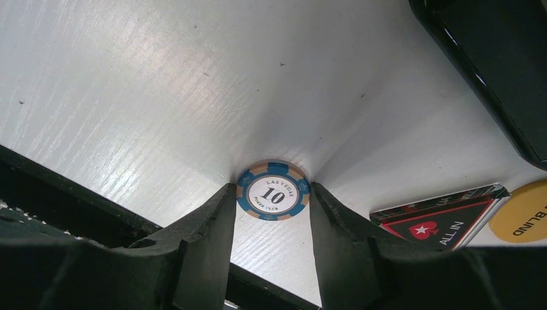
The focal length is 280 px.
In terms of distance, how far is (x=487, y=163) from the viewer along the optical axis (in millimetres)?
140

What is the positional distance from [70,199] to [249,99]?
0.451ft

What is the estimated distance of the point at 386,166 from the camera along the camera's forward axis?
0.466 feet

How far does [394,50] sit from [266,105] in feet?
0.185

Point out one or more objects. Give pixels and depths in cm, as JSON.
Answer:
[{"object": "yellow blind disc", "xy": [522, 210], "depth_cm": 15.4}, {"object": "chip", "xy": [273, 190], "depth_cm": 14.7}, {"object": "triangular all-in marker", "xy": [445, 223], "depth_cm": 15.4}]

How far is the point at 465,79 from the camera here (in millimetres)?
107

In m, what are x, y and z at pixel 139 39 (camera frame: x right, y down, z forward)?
(-0.054, -0.045, 0.109)

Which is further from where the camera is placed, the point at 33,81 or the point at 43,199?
the point at 43,199

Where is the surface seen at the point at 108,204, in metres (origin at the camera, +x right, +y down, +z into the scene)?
(-0.109, 0.032, 0.179)

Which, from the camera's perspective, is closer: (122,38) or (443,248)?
(122,38)

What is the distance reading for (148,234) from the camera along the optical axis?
192 mm

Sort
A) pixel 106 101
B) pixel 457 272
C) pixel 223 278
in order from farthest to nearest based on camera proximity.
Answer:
1. pixel 106 101
2. pixel 223 278
3. pixel 457 272

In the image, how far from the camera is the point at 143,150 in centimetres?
13.8

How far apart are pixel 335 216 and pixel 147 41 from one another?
9.8 centimetres

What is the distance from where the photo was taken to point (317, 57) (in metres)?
0.111

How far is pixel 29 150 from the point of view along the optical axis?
139mm

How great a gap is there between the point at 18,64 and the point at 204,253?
0.116 m

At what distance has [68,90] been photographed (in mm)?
121
